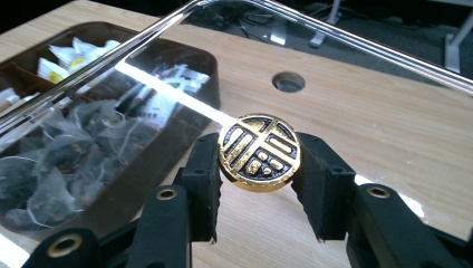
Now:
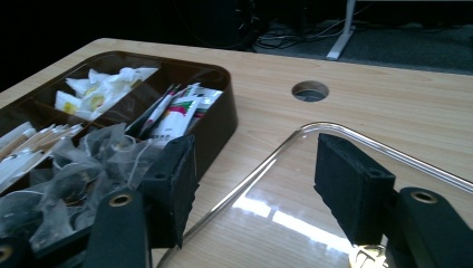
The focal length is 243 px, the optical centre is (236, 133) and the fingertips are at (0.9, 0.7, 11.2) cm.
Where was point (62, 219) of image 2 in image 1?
[59, 185]
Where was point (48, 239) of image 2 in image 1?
[46, 201]
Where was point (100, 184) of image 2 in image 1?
[93, 156]
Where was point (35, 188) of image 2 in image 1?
[26, 154]
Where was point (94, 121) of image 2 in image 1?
[83, 94]
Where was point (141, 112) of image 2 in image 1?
[128, 88]
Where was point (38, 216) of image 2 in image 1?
[32, 180]
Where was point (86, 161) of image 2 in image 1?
[77, 133]
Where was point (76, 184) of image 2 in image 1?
[69, 154]
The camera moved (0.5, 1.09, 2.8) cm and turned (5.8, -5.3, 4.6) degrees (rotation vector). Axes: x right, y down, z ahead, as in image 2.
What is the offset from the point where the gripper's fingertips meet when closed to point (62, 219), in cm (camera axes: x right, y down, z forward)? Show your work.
Same point in image 1: (59, 185)
Lens distortion: small
Corrected for the turn = (59, 185) rotated by (-5.8, 5.3, -4.6) degrees = (92, 220)
Parallax in x = 92 - 62 = 30 px
Pixels from centre = 92 - 236 = -144 px
Depth = (focal length * move right - pixels from centre * move ahead) / parallax = (243 * 0.5 - (-144) * 2.8) / 30 = (121.5 - (-403.2)) / 30 = 524.7 / 30 = 17.5 cm
Right of the camera = (x - centre x) * depth / focal length = (62 - 236) * 17.5 / 243 = -12.5 cm
Down from the camera = (y - centre y) * depth / focal length = (219 - 133) * 17.5 / 243 = 6.2 cm
From the fingertips = (right, down, depth) - fingertips = (-12.5, 6.2, 17.5) - (0.9, 0.7, 11.2) = (-13.4, 5.5, 6.3) cm
Is that point where the fingertips would close? no
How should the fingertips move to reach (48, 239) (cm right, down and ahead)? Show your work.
Same point in image 1: (46, 201)
Lens distortion: small
Corrected for the turn = (46, 201) rotated by (-5.8, 5.3, -4.6) degrees = (81, 237)
Parallax in x = 81 - 48 = 33 px
Pixels from centre = 81 - 236 = -155 px
Depth = (focal length * move right - pixels from centre * move ahead) / parallax = (243 * 0.5 - (-155) * 2.8) / 33 = (121.5 - (-434)) / 33 = 555.5 / 33 = 16.8 cm
Right of the camera = (x - centre x) * depth / focal length = (48 - 236) * 16.8 / 243 = -13.0 cm
Down from the camera = (y - centre y) * depth / focal length = (239 - 133) * 16.8 / 243 = 7.3 cm
From the fingertips = (right, down, depth) - fingertips = (-13.0, 7.3, 16.8) - (0.9, 0.7, 11.2) = (-13.9, 6.6, 5.6) cm
Is that point where the fingertips would close? no
